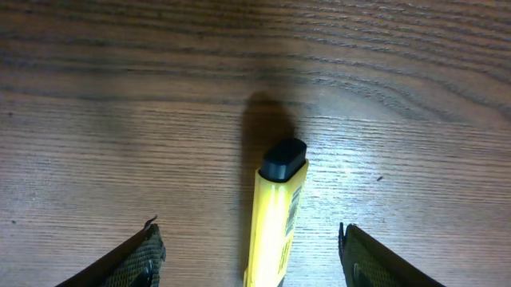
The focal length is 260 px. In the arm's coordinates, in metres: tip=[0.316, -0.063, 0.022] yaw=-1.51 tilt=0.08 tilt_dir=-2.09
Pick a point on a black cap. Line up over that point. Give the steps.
Black cap: pixel (284, 159)
Where the gripper would land: (250, 214)
Error right in the image: about 0.013 m
Error up in the image: about 0.025 m
Image right, in the arm's axes = (cos(yaw), sin(yaw)) = (cos(-1.51), sin(-1.51)) = (0.061, -0.998)
Image up, in the arm's axes = (-sin(yaw), cos(yaw)) = (0.998, 0.061)
Move = error right * image right + error up * image up = 0.013 * (0.061, -0.998) + 0.025 * (0.998, 0.061) = (0.026, -0.011) m
New position = tip + move = (0.316, -0.063) + (0.026, -0.011) = (0.342, -0.074) m
Length of the move = sqrt(0.026^2 + (-0.011)^2) = 0.028 m
Lined up before moving (within 0.02 m)? 0.028 >= 0.02, so no
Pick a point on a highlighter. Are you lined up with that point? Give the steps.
Highlighter: pixel (275, 223)
Where the gripper would land: (250, 214)
Error right in the image: about 0.009 m
Error up in the image: about -0.002 m
Image right, in the arm's axes = (cos(yaw), sin(yaw)) = (cos(-1.51), sin(-1.51)) = (0.061, -0.998)
Image up, in the arm's axes = (-sin(yaw), cos(yaw)) = (0.998, 0.061)
Move = error right * image right + error up * image up = 0.009 * (0.061, -0.998) + (-0.002) * (0.998, 0.061) = (-0.001, -0.009) m
New position = tip + move = (0.316, -0.063) + (-0.001, -0.009) = (0.315, -0.072) m
Length of the move = sqrt((-0.001)^2 + (-0.009)^2) = 0.009 m
Lined up (within 0.02 m)? 0.009 < 0.02, so yes
